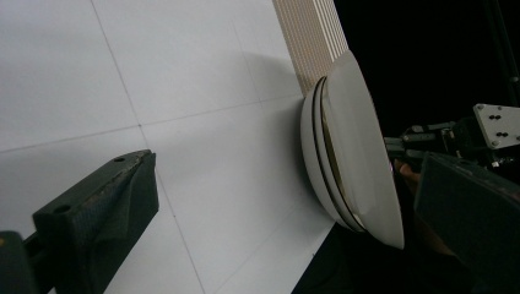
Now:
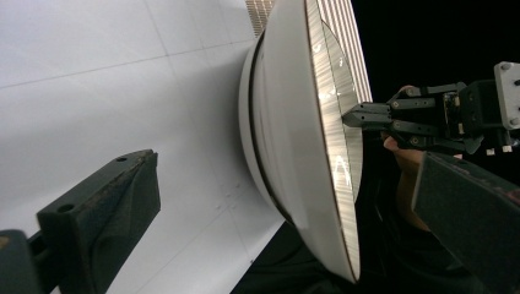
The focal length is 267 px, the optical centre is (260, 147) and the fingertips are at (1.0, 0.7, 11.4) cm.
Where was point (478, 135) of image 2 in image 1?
[473, 159]
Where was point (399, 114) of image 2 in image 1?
[409, 145]
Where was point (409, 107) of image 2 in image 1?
[416, 139]
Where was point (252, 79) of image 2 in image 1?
[313, 114]
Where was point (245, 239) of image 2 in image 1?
[308, 235]
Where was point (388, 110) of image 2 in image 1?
[401, 142]
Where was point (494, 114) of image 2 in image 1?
[480, 140]
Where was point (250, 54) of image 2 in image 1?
[309, 99]
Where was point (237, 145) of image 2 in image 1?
[297, 165]
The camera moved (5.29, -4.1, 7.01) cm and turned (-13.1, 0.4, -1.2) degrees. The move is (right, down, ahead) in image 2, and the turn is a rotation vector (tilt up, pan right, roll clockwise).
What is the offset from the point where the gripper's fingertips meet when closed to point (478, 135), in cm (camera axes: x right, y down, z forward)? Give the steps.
Same point in image 1: (473, 159)
Lens distortion: small
Without the rotation = (473, 159) rotated by (13.1, -0.4, 1.2) degrees = (473, 102)
Parallax in y = 102 - 135 = -33 px
Pixels from centre = 102 - 147 = -45 px
Depth = (focal length * move down - pixels from centre * move ahead) / parallax = (267 * (-4.1) - (-45) * 7.01) / (-33) = (-1094.7 - (-315.45)) / (-33) = -779.25 / (-33) = 23.6 cm
Right of the camera ≈ 19.6 cm
Down from the camera ≈ -1.1 cm
From the fingertips = (right, down, depth) - fingertips = (19.6, -1.1, 23.6) - (1.0, 0.7, 11.4) = (18.6, -1.8, 12.2) cm
Would the fingertips close on that exact spot? no
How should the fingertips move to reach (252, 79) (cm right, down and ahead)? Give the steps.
Same point in image 1: (313, 114)
Lens distortion: small
Without the rotation = (313, 114) rotated by (13.1, -0.4, 1.2) degrees = (315, 50)
Parallax in x = 315 - 252 = 63 px
Pixels from centre = 315 - 260 = 55 px
Depth = (focal length * move right - pixels from centre * move ahead) / parallax = (267 * 5.29 - 55 * 7.01) / 63 = (1412.43 - 385.55) / 63 = 1026.88 / 63 = 16.3 cm
Right of the camera = (x - centre x) * depth / focal length = (252 - 260) * 16.3 / 267 = -0.5 cm
Down from the camera = (y - centre y) * depth / focal length = (79 - 147) * 16.3 / 267 = -4.2 cm
From the fingertips = (right, down, depth) - fingertips = (-0.5, -4.2, 16.3) - (1.0, 0.7, 11.4) = (-1.5, -4.9, 4.9) cm
Would the fingertips close on that exact spot? no
